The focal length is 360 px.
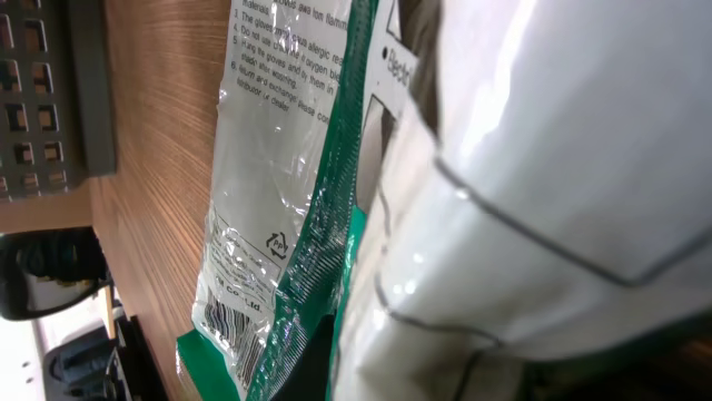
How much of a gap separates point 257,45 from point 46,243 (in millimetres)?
1498

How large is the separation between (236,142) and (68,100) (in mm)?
313

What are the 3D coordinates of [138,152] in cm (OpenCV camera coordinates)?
(-17.6, -3.9, 29.5)

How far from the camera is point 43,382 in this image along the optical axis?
213.2 centimetres

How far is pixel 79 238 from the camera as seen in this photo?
127.5 cm

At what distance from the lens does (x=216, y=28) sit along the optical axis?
0.151m

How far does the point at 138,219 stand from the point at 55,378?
7.883 feet

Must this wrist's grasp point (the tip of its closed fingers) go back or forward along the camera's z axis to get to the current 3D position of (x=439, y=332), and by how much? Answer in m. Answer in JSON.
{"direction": "back", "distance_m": 0.041}

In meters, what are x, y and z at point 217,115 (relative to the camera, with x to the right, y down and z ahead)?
(-0.059, -0.037, 0.157)

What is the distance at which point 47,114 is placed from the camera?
1.111 feet

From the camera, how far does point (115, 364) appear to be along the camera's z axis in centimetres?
39.6

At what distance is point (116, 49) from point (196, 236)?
0.711ft

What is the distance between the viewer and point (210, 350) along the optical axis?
180 millimetres

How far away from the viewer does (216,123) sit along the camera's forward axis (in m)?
0.162

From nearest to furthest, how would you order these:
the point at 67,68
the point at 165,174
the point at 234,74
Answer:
the point at 234,74, the point at 165,174, the point at 67,68

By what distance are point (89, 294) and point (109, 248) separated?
3.589ft

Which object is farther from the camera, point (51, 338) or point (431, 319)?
point (51, 338)

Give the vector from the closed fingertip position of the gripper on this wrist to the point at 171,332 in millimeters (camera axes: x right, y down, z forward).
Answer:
(-147, 73, 196)

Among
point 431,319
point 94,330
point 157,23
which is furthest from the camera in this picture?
point 94,330

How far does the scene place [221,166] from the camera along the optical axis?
156 mm

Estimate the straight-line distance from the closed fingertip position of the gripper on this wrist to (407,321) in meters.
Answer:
0.045

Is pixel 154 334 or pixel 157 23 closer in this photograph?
pixel 157 23

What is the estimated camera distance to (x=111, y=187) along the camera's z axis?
44.9cm

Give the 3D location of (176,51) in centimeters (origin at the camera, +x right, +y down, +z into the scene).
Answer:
(-9.5, -8.0, 19.3)

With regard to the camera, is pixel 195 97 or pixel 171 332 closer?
pixel 195 97

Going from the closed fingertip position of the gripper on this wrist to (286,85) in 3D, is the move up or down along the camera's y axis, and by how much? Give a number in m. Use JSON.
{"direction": "up", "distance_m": 0.071}
